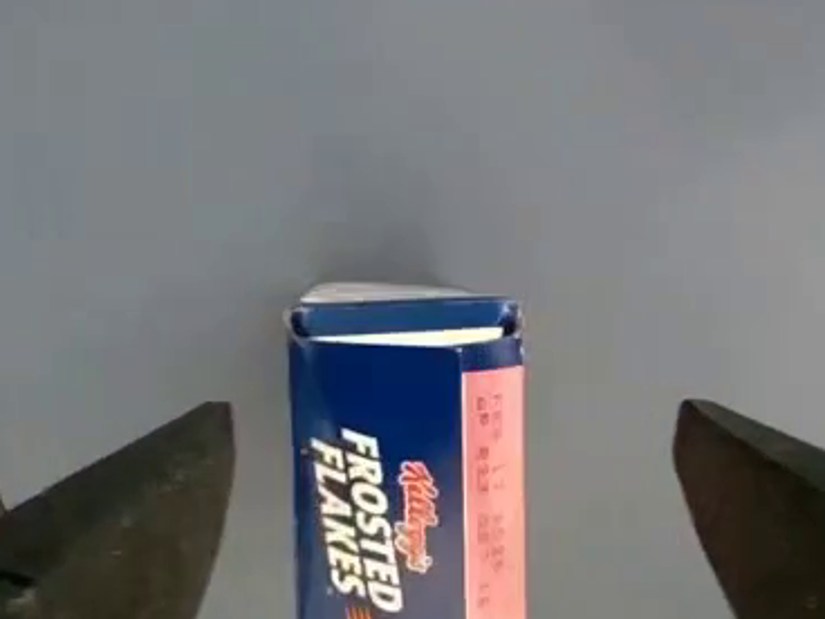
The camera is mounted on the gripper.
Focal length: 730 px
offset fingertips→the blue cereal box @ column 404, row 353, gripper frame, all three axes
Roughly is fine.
It needs 1cm to the left, 0cm up and 2cm forward.

